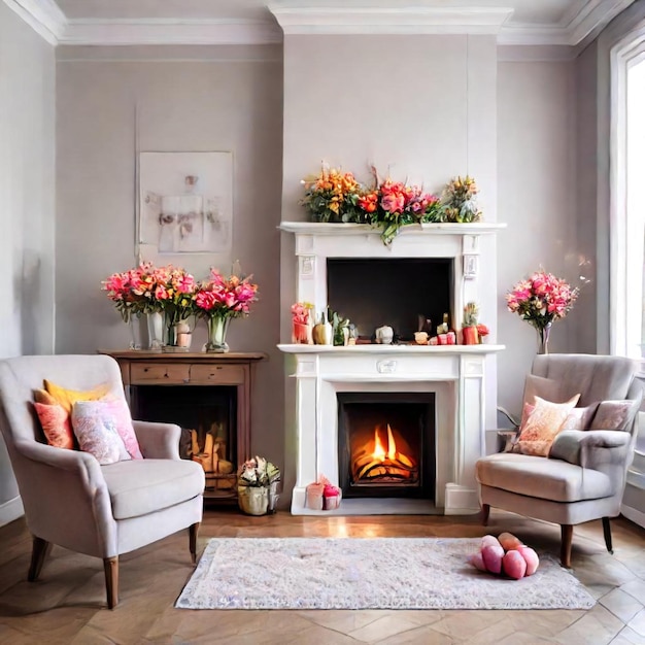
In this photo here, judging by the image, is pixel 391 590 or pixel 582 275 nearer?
pixel 391 590

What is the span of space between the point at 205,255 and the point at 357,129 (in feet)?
4.40

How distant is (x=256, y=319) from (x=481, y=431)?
1687 millimetres

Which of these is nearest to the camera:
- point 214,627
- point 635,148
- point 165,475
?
point 214,627

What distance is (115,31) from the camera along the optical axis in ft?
15.4

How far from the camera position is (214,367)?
14.1 ft

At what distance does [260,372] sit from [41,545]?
1.98 meters

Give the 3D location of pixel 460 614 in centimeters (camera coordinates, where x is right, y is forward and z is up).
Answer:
(55, 271, -117)

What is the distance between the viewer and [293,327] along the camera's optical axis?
14.4 feet

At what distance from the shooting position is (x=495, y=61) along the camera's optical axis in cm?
448

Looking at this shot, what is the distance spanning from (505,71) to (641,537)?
3150 mm

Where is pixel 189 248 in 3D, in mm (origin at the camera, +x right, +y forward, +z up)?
(-930, 4734, 513)

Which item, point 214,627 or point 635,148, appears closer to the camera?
point 214,627

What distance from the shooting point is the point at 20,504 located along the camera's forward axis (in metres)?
4.18

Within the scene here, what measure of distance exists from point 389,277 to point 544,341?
3.60ft

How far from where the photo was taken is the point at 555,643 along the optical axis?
2.47 metres

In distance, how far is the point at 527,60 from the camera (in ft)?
15.6

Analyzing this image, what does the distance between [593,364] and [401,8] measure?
2.53m

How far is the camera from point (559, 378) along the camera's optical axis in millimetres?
3953

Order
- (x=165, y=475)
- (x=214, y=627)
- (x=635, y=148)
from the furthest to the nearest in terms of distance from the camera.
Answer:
(x=635, y=148)
(x=165, y=475)
(x=214, y=627)

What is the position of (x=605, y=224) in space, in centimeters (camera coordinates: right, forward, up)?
(184, 441, 64)

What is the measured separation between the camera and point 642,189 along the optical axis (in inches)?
165

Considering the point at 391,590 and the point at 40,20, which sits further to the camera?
the point at 40,20
